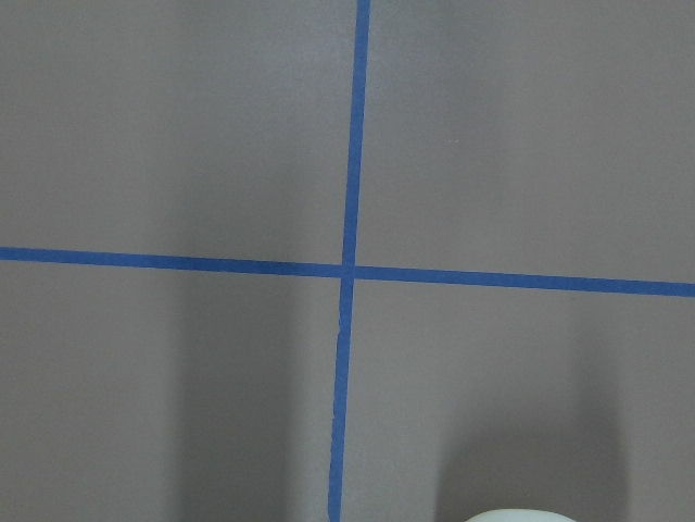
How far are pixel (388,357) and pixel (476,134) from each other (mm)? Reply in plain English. From pixel (388,357) to pixel (476,134) it is 182 mm.
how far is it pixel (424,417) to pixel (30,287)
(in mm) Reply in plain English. Pixel (30,287) lies at a distance from pixel (424,417) of about 317 mm.
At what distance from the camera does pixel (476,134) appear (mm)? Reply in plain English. From the look of it, pixel (476,134) is 383 mm from the camera.
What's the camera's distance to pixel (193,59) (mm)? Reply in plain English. The distance between the camera and pixel (193,59) comes out to 389 mm.
